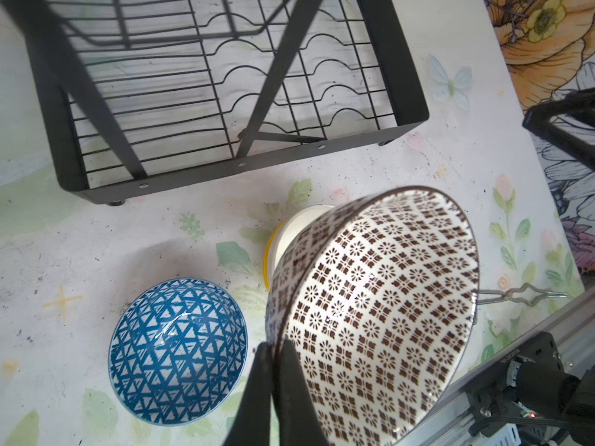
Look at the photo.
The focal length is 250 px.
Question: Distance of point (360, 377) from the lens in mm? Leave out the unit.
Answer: 148

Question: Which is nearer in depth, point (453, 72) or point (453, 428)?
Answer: point (453, 428)

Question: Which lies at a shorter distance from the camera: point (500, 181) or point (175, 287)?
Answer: point (175, 287)

